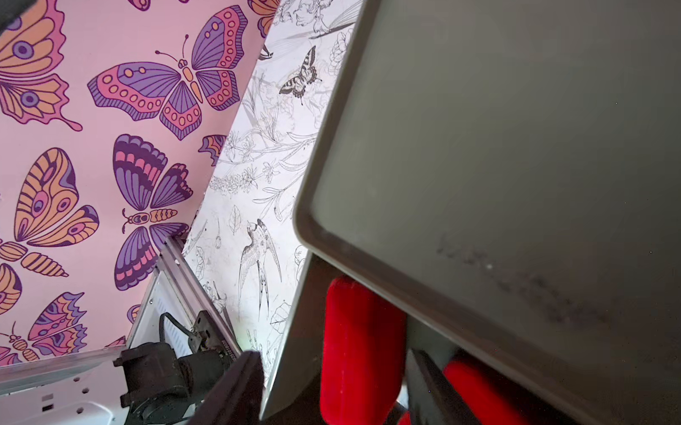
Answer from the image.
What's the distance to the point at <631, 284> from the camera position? Roughly 0.070 metres.
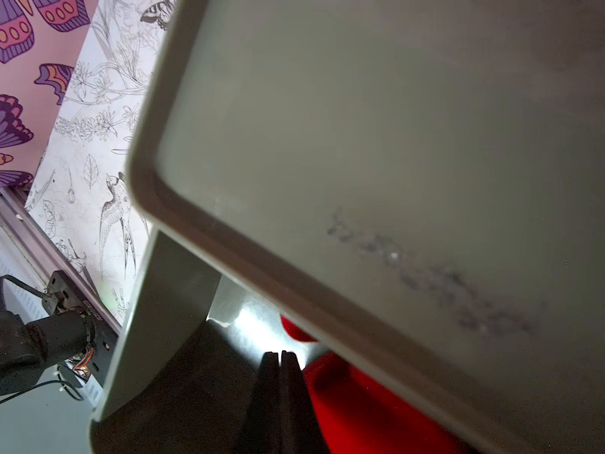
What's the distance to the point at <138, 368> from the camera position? Roughly 0.103 metres.
